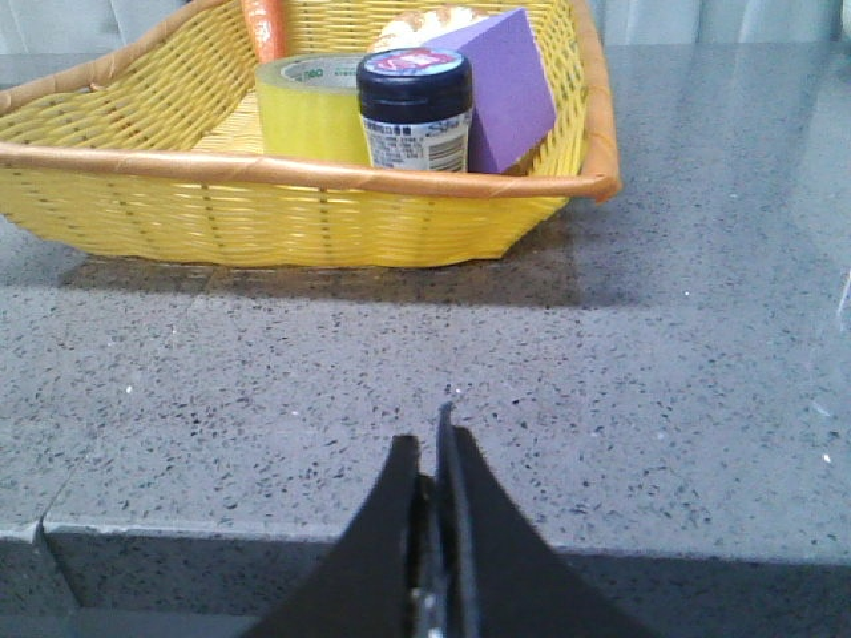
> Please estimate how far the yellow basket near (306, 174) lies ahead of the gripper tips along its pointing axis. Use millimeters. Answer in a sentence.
Measured along the approach axis, the fingertips are short of the yellow basket near (306, 174) by 140 mm.
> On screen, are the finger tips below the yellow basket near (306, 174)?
Yes.
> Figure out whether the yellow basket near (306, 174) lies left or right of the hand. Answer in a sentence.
Horizontally, the yellow basket near (306, 174) is offset from the gripper to the left.
